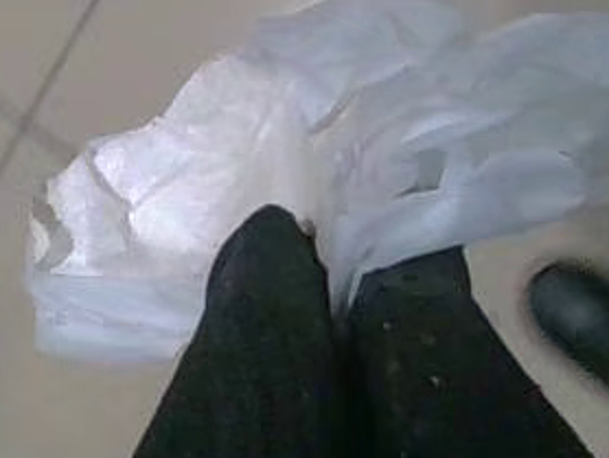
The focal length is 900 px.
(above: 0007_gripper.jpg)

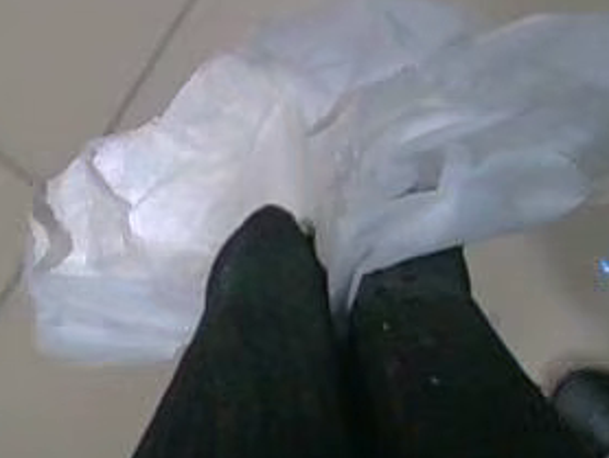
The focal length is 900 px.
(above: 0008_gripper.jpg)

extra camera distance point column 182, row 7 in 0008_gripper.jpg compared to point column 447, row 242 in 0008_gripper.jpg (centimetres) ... 58.0
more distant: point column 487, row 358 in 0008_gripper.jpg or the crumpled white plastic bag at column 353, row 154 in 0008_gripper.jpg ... crumpled white plastic bag at column 353, row 154 in 0008_gripper.jpg
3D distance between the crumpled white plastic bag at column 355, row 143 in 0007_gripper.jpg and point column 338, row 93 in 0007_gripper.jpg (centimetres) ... 1.1
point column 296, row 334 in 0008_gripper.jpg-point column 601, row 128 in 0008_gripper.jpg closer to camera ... point column 296, row 334 in 0008_gripper.jpg
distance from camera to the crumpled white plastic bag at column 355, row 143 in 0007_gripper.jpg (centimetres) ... 9.7
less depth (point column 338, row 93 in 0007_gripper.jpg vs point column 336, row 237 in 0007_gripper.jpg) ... point column 336, row 237 in 0007_gripper.jpg
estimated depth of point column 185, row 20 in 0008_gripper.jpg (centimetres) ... 66.1
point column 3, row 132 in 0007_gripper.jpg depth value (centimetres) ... 72.9
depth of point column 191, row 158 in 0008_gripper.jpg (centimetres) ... 12.8
